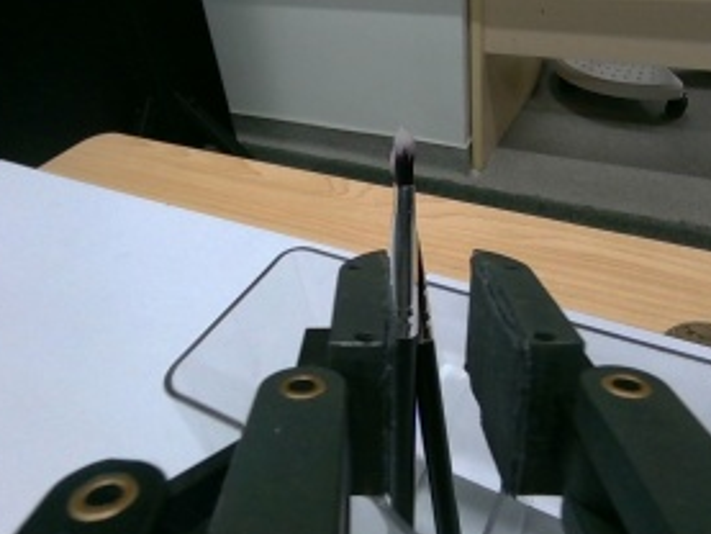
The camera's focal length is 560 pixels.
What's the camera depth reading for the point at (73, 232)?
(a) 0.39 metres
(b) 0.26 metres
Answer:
a
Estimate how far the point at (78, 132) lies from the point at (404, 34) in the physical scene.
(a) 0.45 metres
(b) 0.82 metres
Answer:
b
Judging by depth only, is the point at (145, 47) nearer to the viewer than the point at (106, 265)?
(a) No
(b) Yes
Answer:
a
